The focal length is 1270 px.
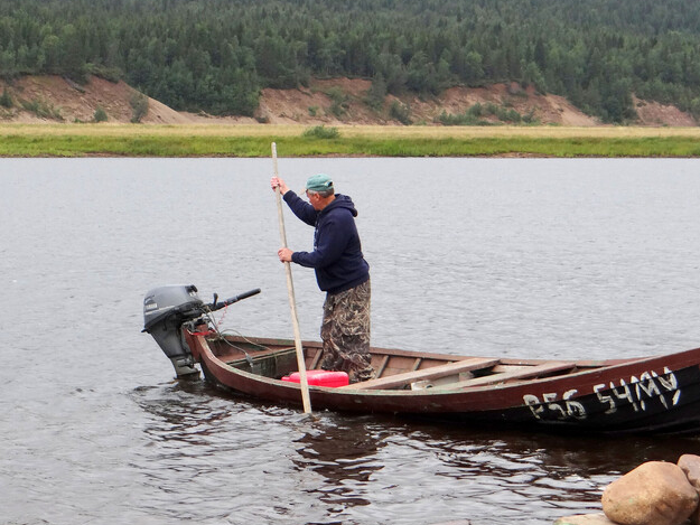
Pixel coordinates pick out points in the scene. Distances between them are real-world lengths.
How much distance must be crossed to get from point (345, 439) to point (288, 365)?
9.99ft

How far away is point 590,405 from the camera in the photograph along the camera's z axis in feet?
41.0

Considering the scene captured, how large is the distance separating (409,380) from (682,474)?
206 inches

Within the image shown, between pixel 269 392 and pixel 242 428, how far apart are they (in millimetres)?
905

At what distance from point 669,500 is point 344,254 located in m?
6.23

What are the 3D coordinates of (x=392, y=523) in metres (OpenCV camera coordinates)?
(0.35, 2.15, 10.42)

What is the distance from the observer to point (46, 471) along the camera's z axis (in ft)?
40.0

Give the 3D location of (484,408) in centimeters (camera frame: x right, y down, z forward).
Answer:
(139, 150, 1307)

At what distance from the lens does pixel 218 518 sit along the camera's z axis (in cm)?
1058

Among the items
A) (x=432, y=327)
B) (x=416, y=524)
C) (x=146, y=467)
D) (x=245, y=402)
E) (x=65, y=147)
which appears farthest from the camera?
(x=65, y=147)

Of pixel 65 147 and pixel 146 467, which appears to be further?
pixel 65 147

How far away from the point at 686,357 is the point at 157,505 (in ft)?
16.6

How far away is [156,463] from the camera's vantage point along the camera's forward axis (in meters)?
12.4

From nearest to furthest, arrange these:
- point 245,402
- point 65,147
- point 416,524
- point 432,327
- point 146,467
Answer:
point 416,524 < point 146,467 < point 245,402 < point 432,327 < point 65,147

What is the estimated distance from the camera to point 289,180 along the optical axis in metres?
59.4

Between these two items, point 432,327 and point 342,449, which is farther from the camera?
point 432,327

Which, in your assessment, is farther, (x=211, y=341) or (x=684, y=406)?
(x=211, y=341)

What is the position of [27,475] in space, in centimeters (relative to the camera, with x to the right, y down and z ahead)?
(-304, 201, 1207)

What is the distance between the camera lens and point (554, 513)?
10570 millimetres

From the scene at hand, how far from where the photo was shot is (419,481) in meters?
11.7

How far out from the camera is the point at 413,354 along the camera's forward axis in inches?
596

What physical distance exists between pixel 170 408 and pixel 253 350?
190cm

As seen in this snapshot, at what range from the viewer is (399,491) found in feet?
37.2
